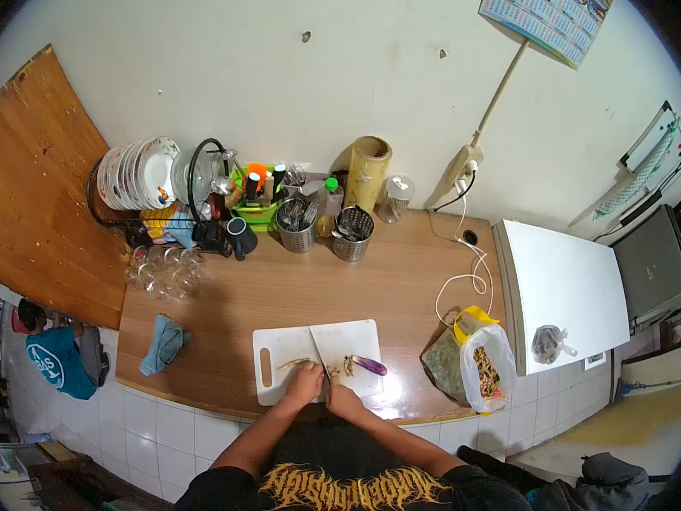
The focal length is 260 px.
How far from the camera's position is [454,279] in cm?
83.4

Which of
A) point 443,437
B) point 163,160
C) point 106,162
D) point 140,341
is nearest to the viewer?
point 106,162

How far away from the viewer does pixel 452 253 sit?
872mm

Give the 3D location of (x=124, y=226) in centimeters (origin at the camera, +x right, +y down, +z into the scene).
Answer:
(-76.3, -11.6, 69.2)

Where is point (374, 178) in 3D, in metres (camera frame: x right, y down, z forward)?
(0.091, -0.204, 0.670)

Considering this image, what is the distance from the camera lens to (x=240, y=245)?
755 millimetres

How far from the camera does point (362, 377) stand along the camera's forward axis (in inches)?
27.32

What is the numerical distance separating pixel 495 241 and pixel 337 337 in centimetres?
70.3

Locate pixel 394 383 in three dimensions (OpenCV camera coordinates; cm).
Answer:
(16.4, 37.6, 69.7)

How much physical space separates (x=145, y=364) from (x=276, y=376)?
42.9 cm

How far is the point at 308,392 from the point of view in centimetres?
59.1

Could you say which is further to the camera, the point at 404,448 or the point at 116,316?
the point at 116,316

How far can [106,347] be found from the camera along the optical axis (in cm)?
124.7

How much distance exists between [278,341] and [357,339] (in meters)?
0.233

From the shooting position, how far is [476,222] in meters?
0.939

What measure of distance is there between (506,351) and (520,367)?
202mm

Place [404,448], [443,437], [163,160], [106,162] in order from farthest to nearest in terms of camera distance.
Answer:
[443,437], [163,160], [106,162], [404,448]

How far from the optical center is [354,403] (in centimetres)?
56.7

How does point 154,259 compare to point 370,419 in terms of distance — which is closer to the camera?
point 370,419

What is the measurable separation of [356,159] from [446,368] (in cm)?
62.6

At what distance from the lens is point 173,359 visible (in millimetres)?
656

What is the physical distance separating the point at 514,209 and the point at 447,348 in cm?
56.8

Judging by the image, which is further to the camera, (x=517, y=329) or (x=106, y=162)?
(x=517, y=329)
